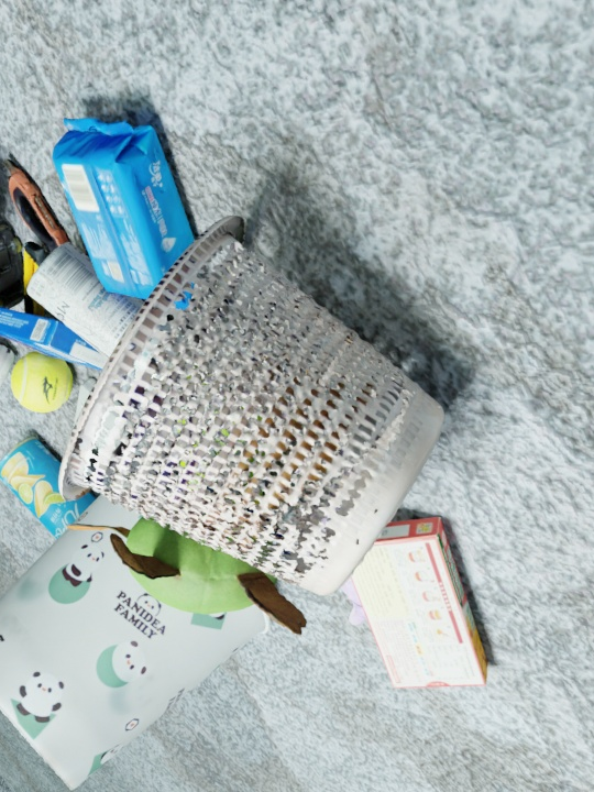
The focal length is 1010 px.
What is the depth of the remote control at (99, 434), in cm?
109.2
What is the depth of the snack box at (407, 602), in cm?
79.3
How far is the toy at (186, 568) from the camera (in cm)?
80.4
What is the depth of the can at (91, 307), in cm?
86.2
